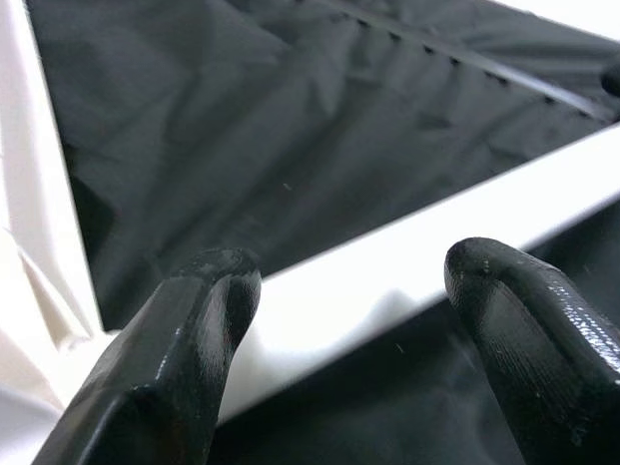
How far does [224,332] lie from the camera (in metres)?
0.079

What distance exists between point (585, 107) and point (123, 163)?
28.8 centimetres

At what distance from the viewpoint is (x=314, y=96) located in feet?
0.870

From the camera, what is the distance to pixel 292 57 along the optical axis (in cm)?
29.7

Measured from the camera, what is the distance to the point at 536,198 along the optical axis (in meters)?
0.182

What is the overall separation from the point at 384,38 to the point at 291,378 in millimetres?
283

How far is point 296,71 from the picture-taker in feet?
0.935

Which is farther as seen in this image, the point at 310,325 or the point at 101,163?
the point at 101,163

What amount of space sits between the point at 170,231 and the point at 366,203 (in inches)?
3.79

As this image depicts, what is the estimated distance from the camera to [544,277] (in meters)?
0.071

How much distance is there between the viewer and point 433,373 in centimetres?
13.6

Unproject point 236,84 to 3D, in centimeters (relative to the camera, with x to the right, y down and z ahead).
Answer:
(-5.0, -10.1, 27.5)

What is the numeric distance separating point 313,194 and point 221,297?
0.452 feet

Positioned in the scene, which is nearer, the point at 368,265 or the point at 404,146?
the point at 368,265

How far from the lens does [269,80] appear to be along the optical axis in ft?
0.911

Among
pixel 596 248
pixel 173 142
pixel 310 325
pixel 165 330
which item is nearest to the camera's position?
pixel 165 330

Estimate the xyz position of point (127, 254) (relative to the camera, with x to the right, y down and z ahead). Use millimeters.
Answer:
(-81, 10, 181)

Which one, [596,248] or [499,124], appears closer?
[596,248]

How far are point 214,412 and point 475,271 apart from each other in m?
0.060

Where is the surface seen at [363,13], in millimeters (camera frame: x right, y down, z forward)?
(46, -187, 342)

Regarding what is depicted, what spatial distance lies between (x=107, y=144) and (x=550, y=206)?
235mm

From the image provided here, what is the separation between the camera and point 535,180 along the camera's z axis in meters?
0.190

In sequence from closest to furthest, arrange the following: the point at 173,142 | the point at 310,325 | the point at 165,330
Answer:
1. the point at 165,330
2. the point at 310,325
3. the point at 173,142
